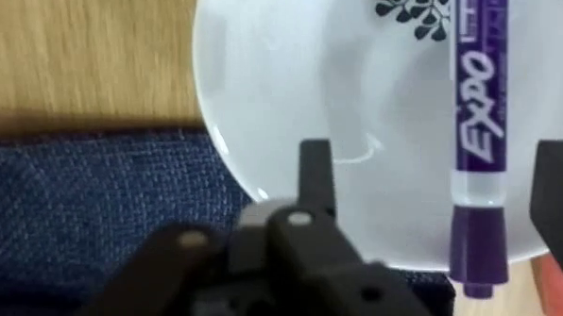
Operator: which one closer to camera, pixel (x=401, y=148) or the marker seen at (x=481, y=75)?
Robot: the marker seen at (x=481, y=75)
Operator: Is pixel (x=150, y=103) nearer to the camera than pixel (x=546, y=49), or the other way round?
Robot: pixel (x=546, y=49)
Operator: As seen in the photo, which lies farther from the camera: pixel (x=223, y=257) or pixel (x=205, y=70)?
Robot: pixel (x=205, y=70)
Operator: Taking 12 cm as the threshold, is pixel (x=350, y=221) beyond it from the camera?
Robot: yes
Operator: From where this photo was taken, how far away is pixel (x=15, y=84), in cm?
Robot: 26.2 cm
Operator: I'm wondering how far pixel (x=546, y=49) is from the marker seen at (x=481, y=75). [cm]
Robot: 5.6 cm
